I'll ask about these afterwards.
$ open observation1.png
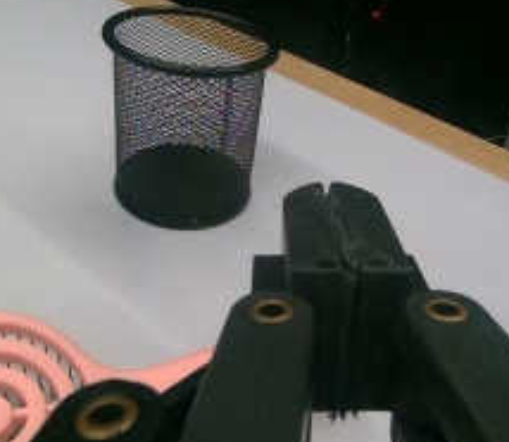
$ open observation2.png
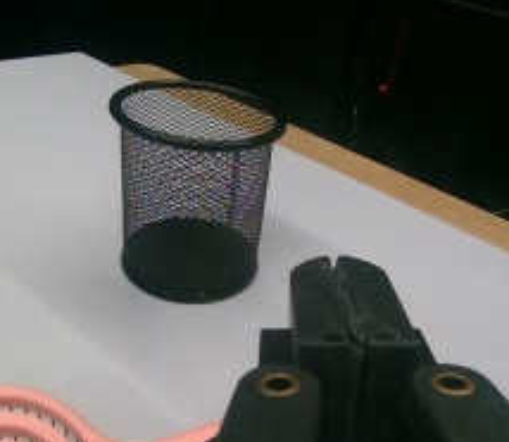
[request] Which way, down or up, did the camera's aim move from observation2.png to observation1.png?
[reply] Down.
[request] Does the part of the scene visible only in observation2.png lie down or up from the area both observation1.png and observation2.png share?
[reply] Up.
